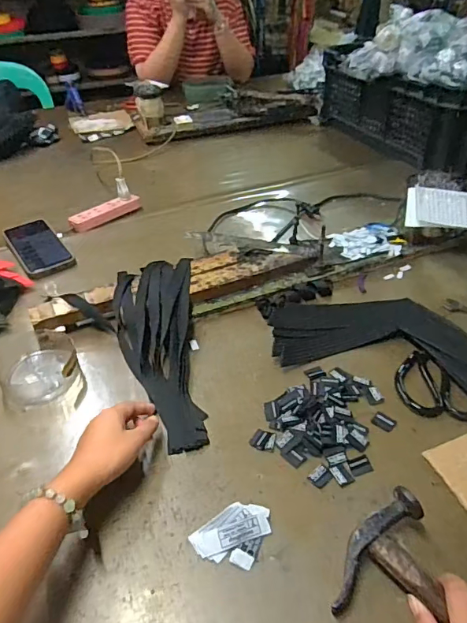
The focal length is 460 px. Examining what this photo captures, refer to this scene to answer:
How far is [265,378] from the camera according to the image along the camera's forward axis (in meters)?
0.599

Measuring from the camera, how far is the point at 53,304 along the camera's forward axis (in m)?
0.644

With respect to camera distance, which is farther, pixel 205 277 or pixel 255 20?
pixel 255 20

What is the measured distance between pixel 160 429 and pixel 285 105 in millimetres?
1089

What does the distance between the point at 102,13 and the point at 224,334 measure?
224.7 cm

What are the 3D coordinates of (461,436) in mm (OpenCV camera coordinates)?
(262, 144, 534)

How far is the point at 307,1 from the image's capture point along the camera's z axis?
6.698 feet

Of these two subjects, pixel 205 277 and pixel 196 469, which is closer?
pixel 196 469

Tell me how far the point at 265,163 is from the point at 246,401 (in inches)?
33.35

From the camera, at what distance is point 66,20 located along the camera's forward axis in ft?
7.314

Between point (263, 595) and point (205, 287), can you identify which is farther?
point (205, 287)

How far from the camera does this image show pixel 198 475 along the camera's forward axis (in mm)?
505

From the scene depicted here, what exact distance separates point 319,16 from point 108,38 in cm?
111.7

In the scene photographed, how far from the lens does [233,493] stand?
489 millimetres

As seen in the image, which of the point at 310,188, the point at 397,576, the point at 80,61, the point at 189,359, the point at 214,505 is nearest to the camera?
the point at 397,576

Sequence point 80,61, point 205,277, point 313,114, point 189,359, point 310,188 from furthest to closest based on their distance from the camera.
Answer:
point 80,61 > point 313,114 > point 310,188 > point 205,277 > point 189,359

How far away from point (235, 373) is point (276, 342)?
70 mm

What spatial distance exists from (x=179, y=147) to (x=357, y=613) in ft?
3.703

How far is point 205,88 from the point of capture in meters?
1.550

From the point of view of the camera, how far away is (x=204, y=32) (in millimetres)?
1538

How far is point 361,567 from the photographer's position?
42.0cm

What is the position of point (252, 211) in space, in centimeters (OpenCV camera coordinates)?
(3.8, -19.9, 92.8)

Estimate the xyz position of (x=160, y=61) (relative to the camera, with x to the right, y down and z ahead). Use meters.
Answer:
(-0.246, -0.836, 1.556)
